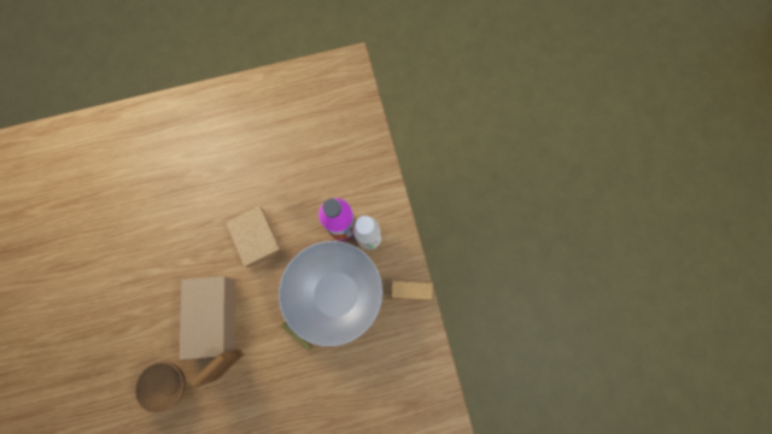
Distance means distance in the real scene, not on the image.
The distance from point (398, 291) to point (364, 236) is 12.8 cm.
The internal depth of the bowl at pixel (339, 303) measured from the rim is 7.0 cm.
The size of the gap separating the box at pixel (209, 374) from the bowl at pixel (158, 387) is 3.9 cm.
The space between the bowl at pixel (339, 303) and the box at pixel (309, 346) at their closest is 1.9 cm.
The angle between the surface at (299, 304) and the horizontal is 44 degrees.
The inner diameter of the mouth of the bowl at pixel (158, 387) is 8.1 cm.
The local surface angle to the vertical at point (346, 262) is 49 degrees.
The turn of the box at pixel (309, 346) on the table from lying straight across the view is 39 degrees.
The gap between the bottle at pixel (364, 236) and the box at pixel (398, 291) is 7.4 cm.
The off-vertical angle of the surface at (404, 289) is 90 degrees.
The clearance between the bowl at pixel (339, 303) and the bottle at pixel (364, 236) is 1.2 cm.
